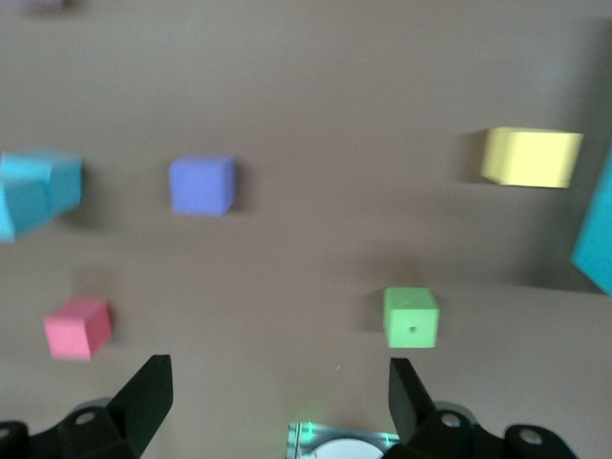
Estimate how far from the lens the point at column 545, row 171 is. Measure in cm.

40.5 centimetres

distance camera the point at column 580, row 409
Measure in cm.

58.8 centimetres

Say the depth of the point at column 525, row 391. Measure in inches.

23.0 inches

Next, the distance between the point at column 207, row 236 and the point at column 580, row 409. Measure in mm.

646 millimetres

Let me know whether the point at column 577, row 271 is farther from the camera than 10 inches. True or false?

true

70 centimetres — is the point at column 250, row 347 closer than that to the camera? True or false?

true

